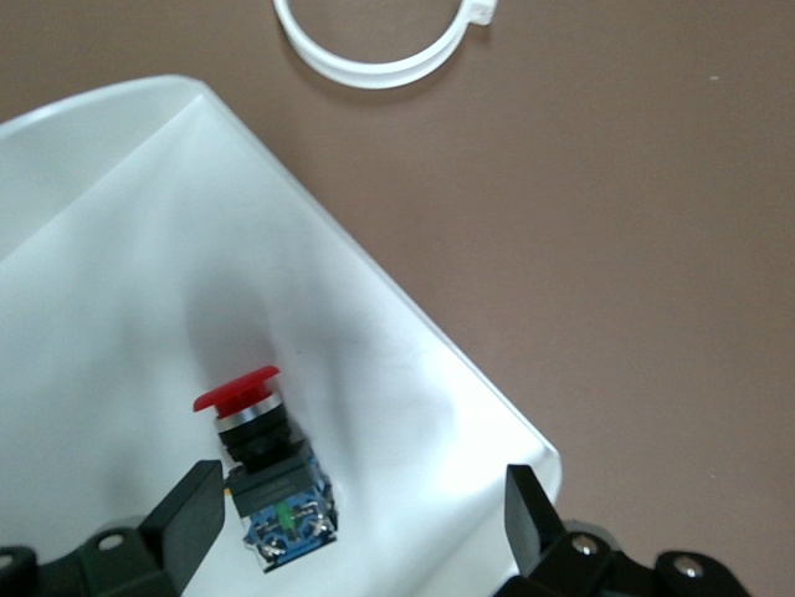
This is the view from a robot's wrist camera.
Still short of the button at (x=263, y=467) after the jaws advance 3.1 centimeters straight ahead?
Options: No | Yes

Yes

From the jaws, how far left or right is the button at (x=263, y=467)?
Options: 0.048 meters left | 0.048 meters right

0.048 meters left

